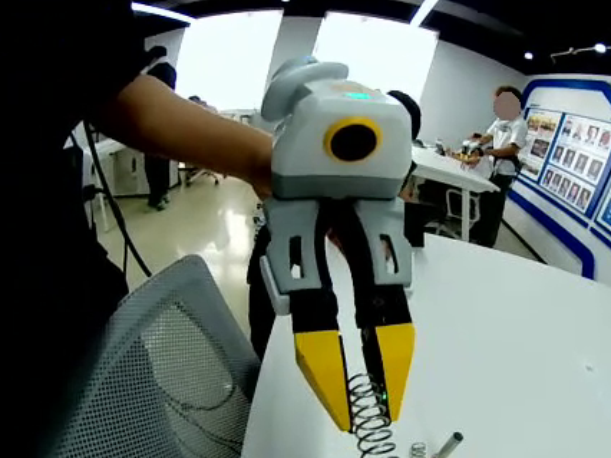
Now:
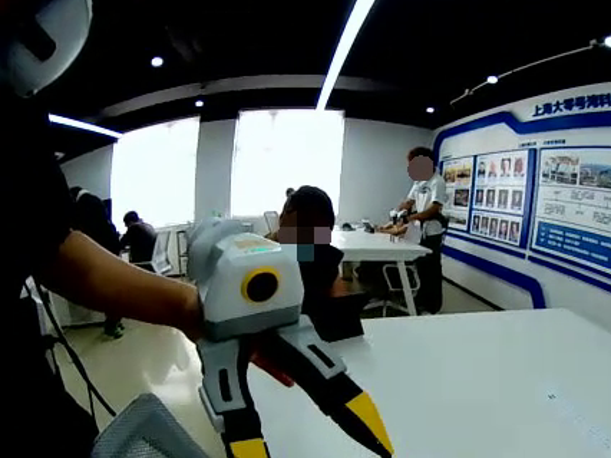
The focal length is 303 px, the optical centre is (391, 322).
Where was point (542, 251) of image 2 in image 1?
[606, 228]
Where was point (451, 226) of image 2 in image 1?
[522, 172]
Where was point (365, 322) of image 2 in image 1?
[427, 236]
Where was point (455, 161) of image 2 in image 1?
[542, 112]
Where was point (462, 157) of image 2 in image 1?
[551, 110]
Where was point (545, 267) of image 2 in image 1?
[604, 244]
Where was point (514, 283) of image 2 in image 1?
[569, 247]
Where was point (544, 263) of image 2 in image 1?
[604, 239]
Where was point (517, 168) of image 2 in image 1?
[602, 139]
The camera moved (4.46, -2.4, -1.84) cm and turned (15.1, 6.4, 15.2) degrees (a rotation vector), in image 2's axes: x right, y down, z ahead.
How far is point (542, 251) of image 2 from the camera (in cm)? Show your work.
Match in image 1: (606, 228)
Lens distortion: too large to triangulate
Estimated depth ≈ 263.7 cm
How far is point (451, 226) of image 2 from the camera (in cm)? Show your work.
Match in image 1: (522, 172)
Lens distortion: too large to triangulate
Estimated depth ≈ 427.8 cm
